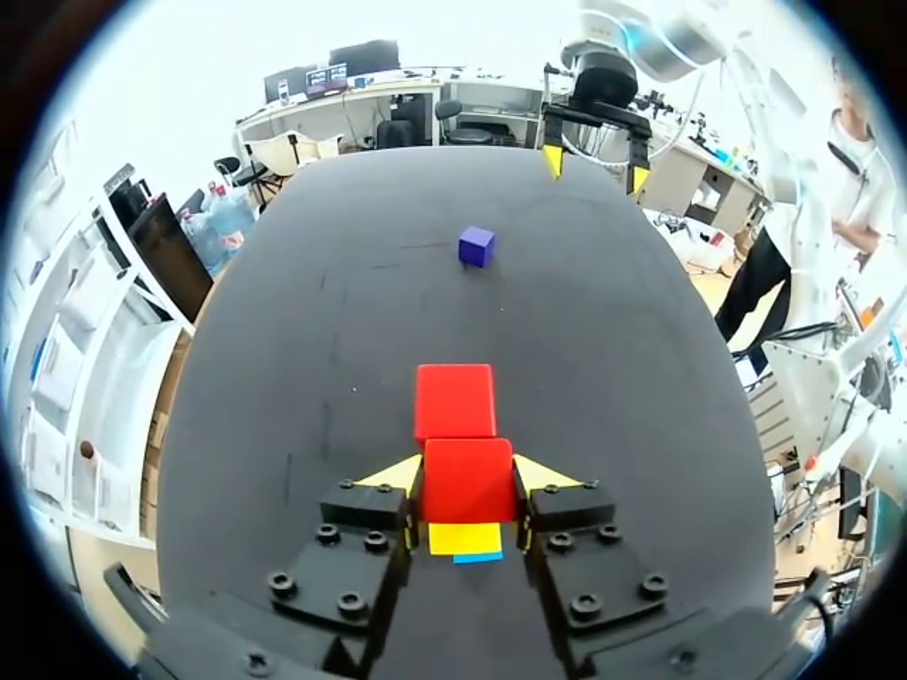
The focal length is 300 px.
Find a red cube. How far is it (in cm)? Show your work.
Pixel: (455, 393)
Edges: (415, 404), (493, 404)
Apparent span = 493 - 415 = 78 px
Physical span ≈ 3.0 cm
Depth = focal length · physical span / apparent span = 300 · 3.0 / 78 = 11.5 cm
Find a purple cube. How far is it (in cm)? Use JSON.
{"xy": [476, 241], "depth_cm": 30.3}
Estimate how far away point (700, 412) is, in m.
0.24
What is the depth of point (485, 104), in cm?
197.9
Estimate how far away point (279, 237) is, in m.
0.36
